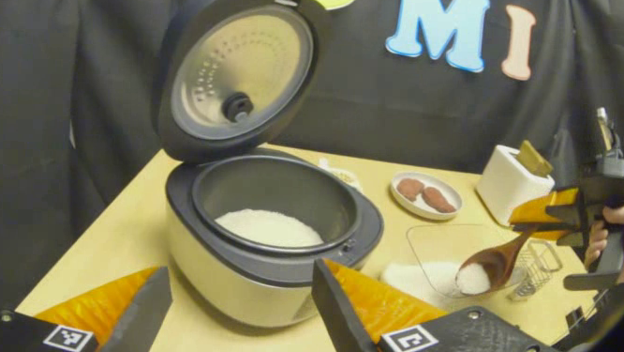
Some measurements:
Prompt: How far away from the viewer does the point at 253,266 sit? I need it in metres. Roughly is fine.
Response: 0.27 m

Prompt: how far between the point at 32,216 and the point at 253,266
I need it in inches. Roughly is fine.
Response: 31 in

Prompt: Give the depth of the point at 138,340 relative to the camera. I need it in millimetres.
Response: 84 mm

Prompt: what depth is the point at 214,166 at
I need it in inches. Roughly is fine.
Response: 15 in

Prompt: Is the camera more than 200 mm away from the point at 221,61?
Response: yes

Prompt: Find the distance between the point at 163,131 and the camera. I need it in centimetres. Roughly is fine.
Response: 30 cm

